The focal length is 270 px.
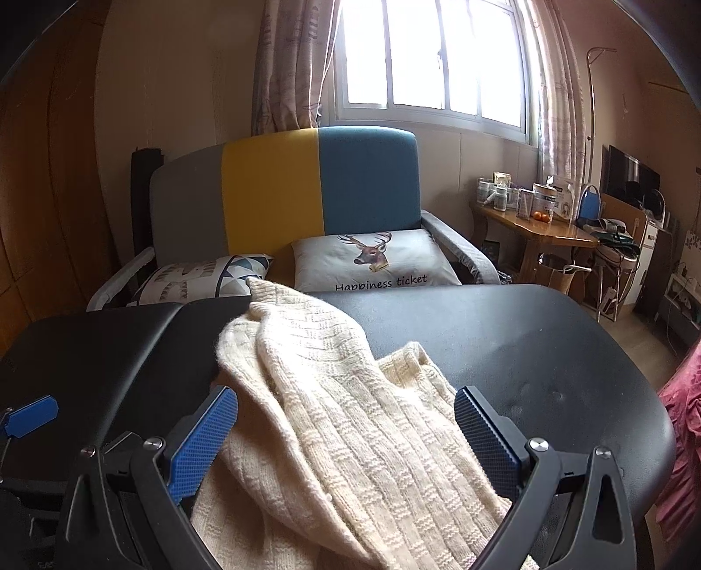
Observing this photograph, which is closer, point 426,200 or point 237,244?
point 237,244

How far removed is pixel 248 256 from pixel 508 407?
2.974 feet

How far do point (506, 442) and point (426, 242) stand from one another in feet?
2.911

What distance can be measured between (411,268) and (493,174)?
880 millimetres

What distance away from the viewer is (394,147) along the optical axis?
2.955ft

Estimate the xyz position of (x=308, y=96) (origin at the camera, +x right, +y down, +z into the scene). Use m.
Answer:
(-0.145, -0.835, 0.829)

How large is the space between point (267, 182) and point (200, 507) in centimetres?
98.5

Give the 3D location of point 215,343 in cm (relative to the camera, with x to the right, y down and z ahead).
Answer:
(-21.4, 6.3, 41.0)

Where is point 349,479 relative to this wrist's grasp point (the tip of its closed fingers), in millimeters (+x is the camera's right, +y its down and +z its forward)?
(3, 95, 45)

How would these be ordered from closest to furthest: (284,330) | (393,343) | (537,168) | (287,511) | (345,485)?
(287,511), (345,485), (284,330), (393,343), (537,168)

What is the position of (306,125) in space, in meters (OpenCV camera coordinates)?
(-0.155, -0.741, 0.921)

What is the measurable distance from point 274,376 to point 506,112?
1.745 m

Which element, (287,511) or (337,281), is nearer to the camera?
(287,511)

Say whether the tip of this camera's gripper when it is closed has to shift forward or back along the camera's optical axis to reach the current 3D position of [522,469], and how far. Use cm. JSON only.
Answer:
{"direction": "back", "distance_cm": 7.2}

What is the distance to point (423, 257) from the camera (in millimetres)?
834

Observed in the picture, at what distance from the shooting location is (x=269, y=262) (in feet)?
3.225

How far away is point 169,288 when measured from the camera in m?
0.756

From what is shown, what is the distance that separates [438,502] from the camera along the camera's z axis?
0.171 metres

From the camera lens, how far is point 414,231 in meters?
0.947

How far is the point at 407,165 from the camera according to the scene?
0.925 m

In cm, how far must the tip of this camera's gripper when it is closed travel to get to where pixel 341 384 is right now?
12.9

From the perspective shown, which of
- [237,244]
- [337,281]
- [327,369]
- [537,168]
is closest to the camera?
[327,369]

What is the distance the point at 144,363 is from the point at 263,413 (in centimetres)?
32.7

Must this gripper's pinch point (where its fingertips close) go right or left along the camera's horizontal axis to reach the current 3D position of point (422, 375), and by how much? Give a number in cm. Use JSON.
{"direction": "right", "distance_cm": 9.5}

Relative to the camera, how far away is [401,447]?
20.5 cm

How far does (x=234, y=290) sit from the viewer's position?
2.503ft
